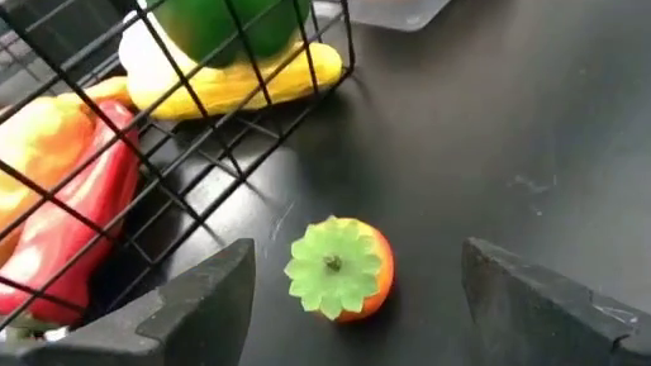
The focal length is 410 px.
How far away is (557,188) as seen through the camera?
14.5 centimetres

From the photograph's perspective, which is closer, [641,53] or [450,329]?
[450,329]

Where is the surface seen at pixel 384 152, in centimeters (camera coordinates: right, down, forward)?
(2.6, -1.4, 18.3)

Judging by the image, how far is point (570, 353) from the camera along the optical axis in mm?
66

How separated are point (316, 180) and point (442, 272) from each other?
0.235ft

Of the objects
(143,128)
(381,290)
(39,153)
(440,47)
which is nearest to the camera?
(381,290)

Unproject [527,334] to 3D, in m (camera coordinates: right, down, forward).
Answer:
(0.038, 0.029, 0.077)

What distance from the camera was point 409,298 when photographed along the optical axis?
0.139m

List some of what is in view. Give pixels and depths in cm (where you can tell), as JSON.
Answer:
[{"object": "green pepper", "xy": [222, 3]}, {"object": "yellow corn", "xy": [251, 79]}, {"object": "red chilli", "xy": [67, 226]}, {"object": "small orange fruit", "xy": [340, 267], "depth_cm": 12.5}]

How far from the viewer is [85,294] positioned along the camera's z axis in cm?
17.2

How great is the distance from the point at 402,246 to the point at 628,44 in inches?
5.27

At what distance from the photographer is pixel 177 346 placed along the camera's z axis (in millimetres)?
62

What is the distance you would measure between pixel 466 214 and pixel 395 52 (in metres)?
0.114

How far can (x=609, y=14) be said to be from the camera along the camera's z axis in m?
0.191

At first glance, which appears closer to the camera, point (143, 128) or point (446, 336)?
point (446, 336)

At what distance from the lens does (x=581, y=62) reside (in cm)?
17.8

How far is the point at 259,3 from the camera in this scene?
162 mm

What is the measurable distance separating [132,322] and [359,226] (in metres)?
0.080
